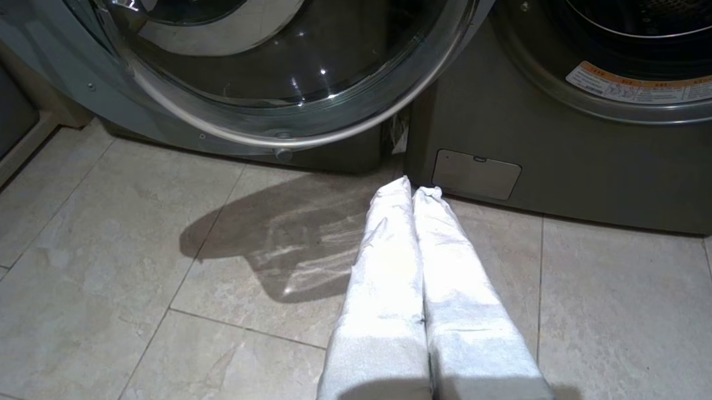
Distance from camera: which is greater, the surface at [9, 154] or the surface at [264, 311]?
surface at [9, 154]

How far back from the lens is the surface at [33, 81]? Report lengths in cm.
98.5

Compute the depth of the surface at [189, 218] in camera coordinates. Report lengths in cm.
95.3

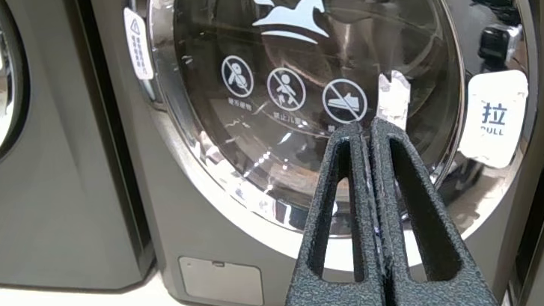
Distance from camera: which is greater, the surface at [530, 194] or the surface at [226, 225]?
surface at [226, 225]

How far back from the lens is the surface at [144, 74]? Report lengths in cm.
73.4

Compute the depth of the surface at [428, 85] in camera coordinates. Report lengths in cm.
68.9

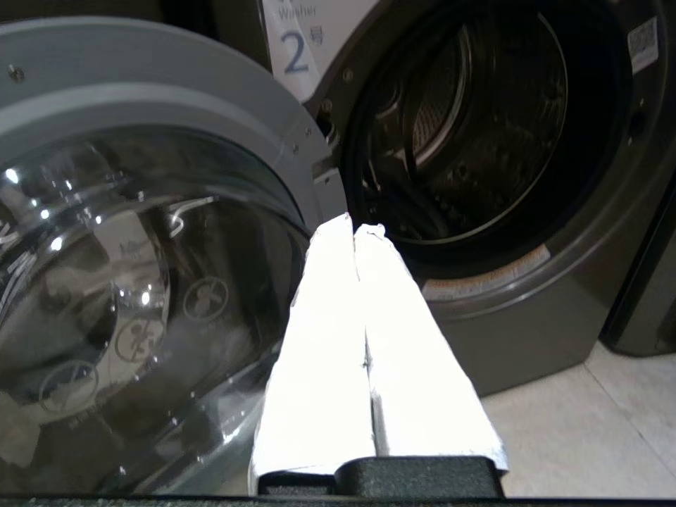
Distance from camera: which is greater, the surface at [32, 86] or the surface at [384, 29]?
surface at [384, 29]

How far back from the lens is the surface at [312, 50]? Report lengths in cm.
47.8

Compute the depth of the surface at [3, 443] in camera coordinates. Report lengths in cm.
34.8

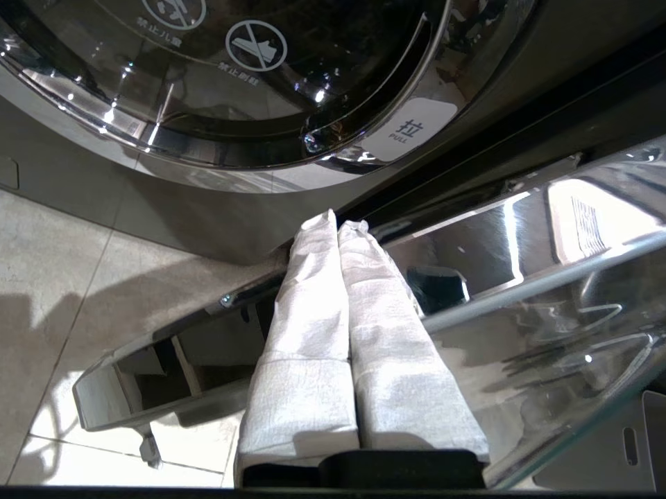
Distance from camera: which is greater, the surface at [148, 136] or the surface at [60, 22]?
surface at [148, 136]

How far back from the lens is the surface at [535, 84]? Report lengths in cm.
44.0

Compute the depth of the surface at [89, 456] in camera coordinates. Report lengths in cm.
70.1

